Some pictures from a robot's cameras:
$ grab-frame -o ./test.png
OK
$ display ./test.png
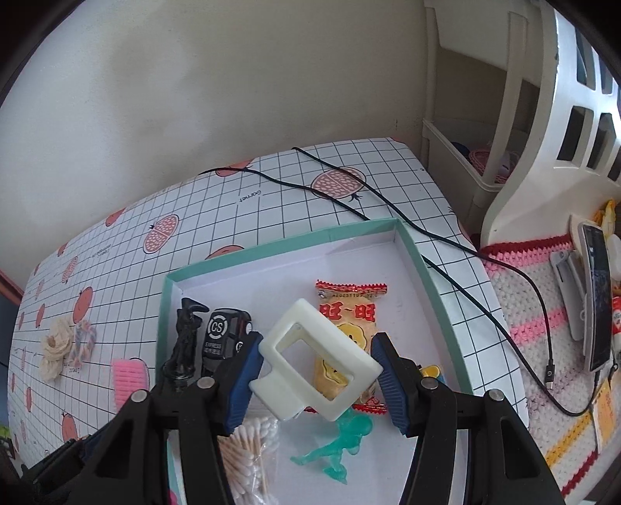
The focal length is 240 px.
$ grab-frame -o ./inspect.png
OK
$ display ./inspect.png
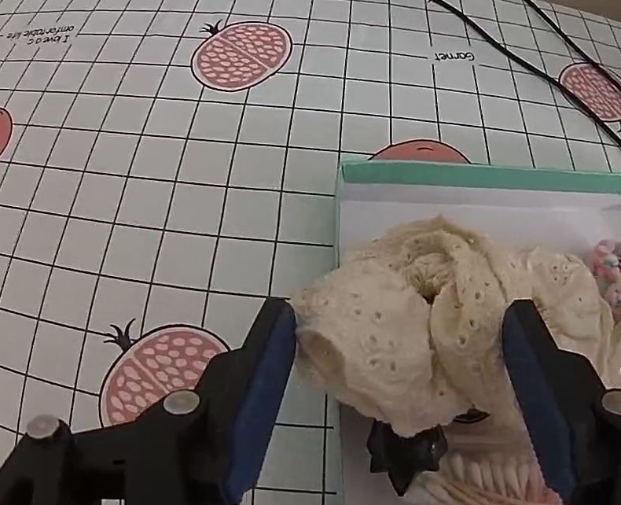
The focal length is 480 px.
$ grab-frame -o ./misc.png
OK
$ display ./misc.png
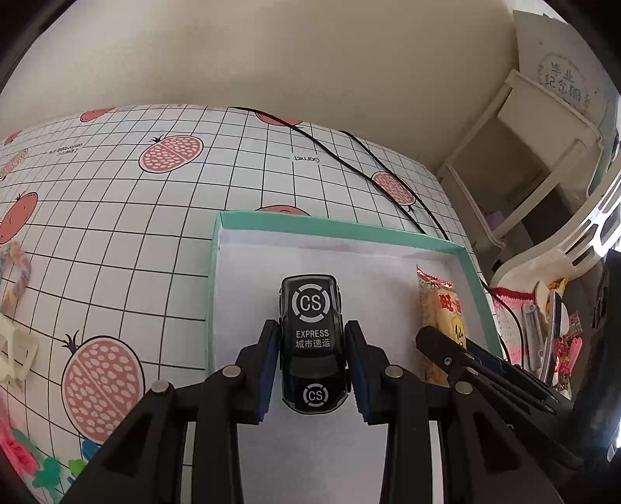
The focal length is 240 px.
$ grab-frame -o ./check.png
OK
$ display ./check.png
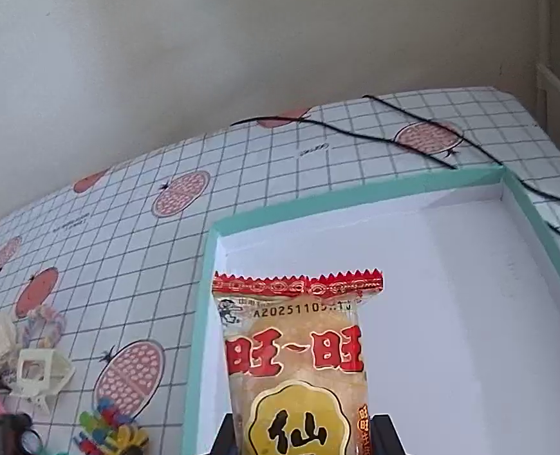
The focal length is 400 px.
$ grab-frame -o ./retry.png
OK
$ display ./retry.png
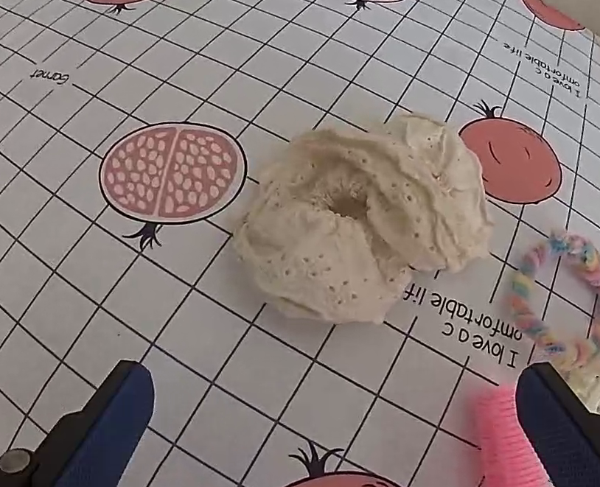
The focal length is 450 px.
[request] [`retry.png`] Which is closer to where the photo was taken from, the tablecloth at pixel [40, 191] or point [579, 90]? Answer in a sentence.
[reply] In the comparison between the tablecloth at pixel [40, 191] and point [579, 90], the closer to the camera is the tablecloth at pixel [40, 191].
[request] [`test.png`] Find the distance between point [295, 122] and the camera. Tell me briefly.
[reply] Point [295, 122] is at a depth of 0.369 m.
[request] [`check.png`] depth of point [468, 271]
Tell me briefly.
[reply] The distance from the camera to point [468, 271] is 0.239 m.
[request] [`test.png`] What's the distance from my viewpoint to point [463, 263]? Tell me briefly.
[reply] The camera depth at point [463, 263] is 0.200 m.
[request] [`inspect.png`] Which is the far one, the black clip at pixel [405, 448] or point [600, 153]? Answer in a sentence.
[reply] From the camera's viewpoint, the farther of the black clip at pixel [405, 448] and point [600, 153] is point [600, 153].
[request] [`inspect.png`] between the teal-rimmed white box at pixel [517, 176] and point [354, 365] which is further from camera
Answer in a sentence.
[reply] Seen from the camera, of the teal-rimmed white box at pixel [517, 176] and point [354, 365] the further one is the teal-rimmed white box at pixel [517, 176].
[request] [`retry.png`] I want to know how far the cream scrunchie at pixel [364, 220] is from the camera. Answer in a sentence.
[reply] The estimated depth of the cream scrunchie at pixel [364, 220] from the camera is 0.172 m.
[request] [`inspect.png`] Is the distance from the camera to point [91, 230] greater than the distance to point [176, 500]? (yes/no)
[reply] yes
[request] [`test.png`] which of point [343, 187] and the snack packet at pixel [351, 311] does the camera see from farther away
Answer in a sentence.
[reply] For point [343, 187] versus the snack packet at pixel [351, 311], the deeper object is point [343, 187].
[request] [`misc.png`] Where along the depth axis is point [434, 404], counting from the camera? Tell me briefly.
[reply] The distance from the camera to point [434, 404] is 0.062 m.
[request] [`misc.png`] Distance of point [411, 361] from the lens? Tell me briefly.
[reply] The z-distance from the camera to point [411, 361] is 0.156 m.
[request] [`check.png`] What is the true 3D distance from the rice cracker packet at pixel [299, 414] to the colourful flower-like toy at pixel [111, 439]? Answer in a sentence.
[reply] The estimated distance from the colourful flower-like toy at pixel [111, 439] to the rice cracker packet at pixel [299, 414] is 0.154 m.
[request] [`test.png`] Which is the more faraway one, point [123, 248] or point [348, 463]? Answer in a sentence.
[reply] Comparing point [123, 248] with point [348, 463], the object at greater depth is point [123, 248].
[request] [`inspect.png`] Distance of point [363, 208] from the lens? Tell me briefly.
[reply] The distance between the lens and point [363, 208] is 0.243 m.
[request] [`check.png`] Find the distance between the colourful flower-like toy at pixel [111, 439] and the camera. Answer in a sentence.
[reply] The colourful flower-like toy at pixel [111, 439] sits 0.189 m from the camera.
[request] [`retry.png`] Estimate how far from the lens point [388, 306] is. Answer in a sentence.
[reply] The estimated depth of point [388, 306] from the camera is 0.170 m.
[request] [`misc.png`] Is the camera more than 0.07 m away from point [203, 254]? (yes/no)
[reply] yes
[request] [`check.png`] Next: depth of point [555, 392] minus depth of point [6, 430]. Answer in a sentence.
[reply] The depth gap between point [6, 430] and the farther point [555, 392] is 0.039 m.
